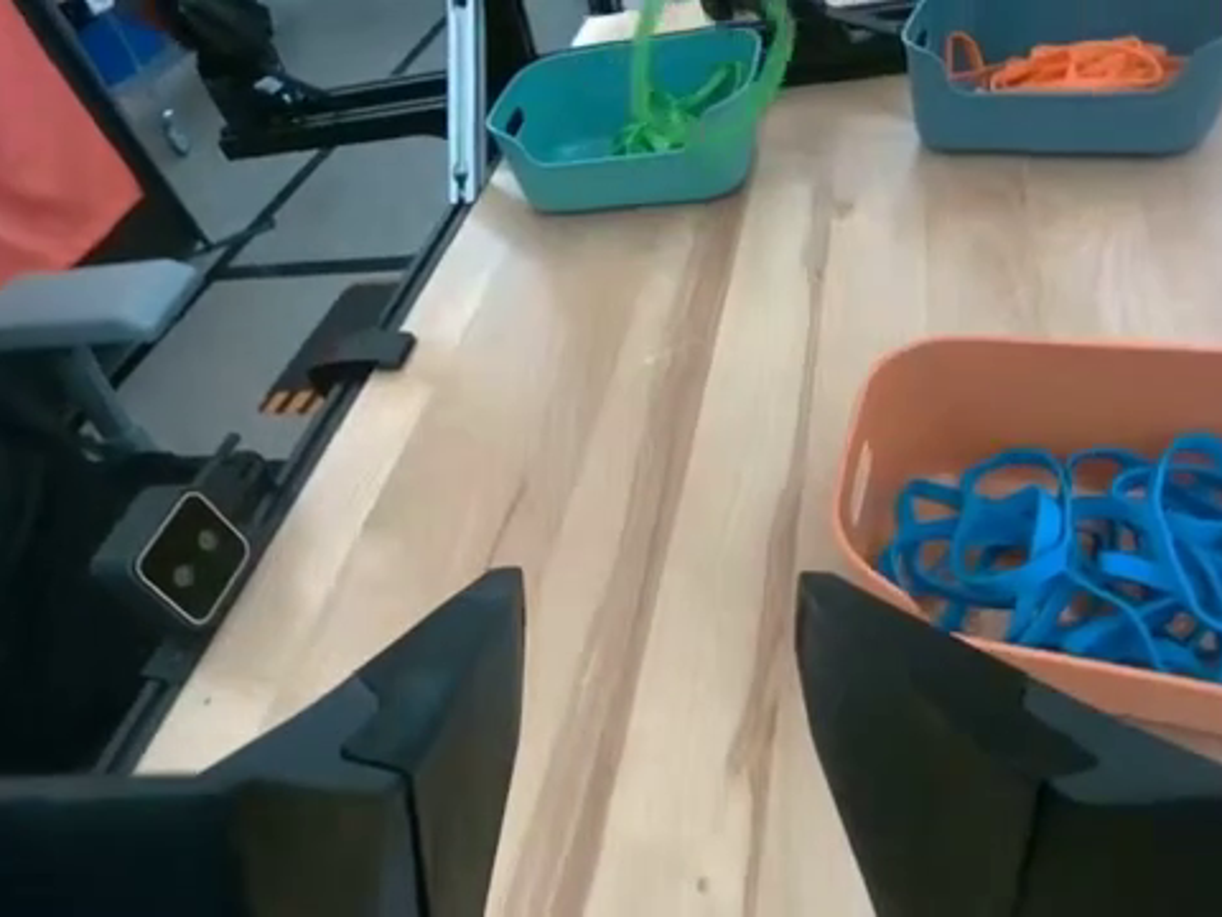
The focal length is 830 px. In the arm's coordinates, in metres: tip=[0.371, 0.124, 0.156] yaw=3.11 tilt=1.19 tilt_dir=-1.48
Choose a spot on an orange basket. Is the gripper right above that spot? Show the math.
Orange basket: pixel (966, 398)
Going straight down, the gripper lands: below the picture
Error right in the picture: about 0.088 m
Error up in the picture: about 0.153 m
Picture right, in the arm's axes = (cos(yaw), sin(yaw)) = (cos(3.11), sin(3.11)) = (-1.000, 0.032)
Picture up, in the arm's axes = (-sin(yaw), cos(yaw)) = (-0.032, -1.000)
Move = error right * picture right + error up * picture up = 0.088 * (-1.000, 0.032) + 0.153 * (-0.032, -1.000) = (-0.093, -0.150) m
Target = tip + move = (0.371, 0.124) + (-0.093, -0.150) = (0.278, -0.026) m
Distance to move = sqrt((-0.093)^2 + (-0.150)^2) = 0.176 m
Lined up (within 0.02 m)? 0.176 >= 0.02, so no
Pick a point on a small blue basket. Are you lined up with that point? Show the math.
Small blue basket: pixel (1157, 123)
Going straight down, the gripper lands: below the picture
Error right in the picture: about 0.232 m
Error up in the picture: about 0.329 m
Picture right, in the arm's axes = (cos(yaw), sin(yaw)) = (cos(3.11), sin(3.11)) = (-1.000, 0.032)
Picture up, in the arm's axes = (-sin(yaw), cos(yaw)) = (-0.032, -1.000)
Move = error right * picture right + error up * picture up = 0.232 * (-1.000, 0.032) + 0.329 * (-0.032, -1.000) = (-0.243, -0.322) m
Target = tip + move = (0.371, 0.124) + (-0.243, -0.322) = (0.128, -0.198) m
Distance to move = sqrt((-0.243)^2 + (-0.322)^2) = 0.403 m
Lined up (within 0.02 m)? 0.403 >= 0.02, so no
